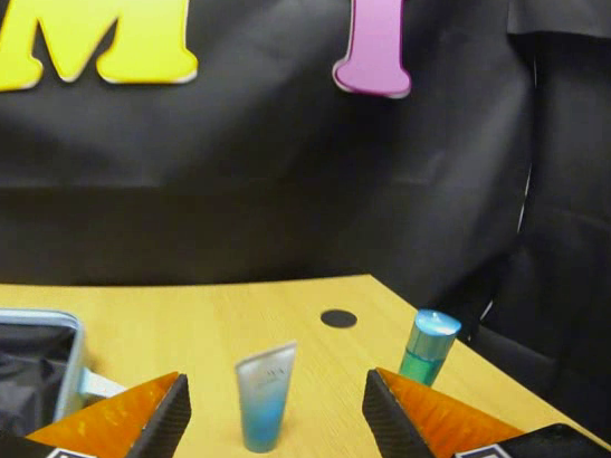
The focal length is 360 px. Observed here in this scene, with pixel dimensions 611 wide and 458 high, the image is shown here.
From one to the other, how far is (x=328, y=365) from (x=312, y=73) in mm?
456

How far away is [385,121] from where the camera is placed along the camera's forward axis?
55.3cm

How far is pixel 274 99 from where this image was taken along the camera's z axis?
0.479m

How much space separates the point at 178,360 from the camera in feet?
1.150

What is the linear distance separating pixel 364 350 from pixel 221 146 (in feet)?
1.185

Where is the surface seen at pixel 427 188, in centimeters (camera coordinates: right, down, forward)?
(22.4, -8.4, 61.9)

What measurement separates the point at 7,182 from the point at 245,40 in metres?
0.419

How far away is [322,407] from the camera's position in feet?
1.009

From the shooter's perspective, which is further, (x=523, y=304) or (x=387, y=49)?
(x=523, y=304)

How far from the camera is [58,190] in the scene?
1.330 feet

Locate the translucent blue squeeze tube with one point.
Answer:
(265,399)

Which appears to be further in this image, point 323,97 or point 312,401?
point 323,97

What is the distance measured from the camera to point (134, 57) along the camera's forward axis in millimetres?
392

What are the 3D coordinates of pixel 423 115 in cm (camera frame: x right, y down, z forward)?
(21.2, -22.6, 57.3)

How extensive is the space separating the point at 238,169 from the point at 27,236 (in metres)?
0.344

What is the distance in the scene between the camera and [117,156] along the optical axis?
0.425 m

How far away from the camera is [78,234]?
1.434 ft

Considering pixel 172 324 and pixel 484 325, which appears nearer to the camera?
pixel 172 324
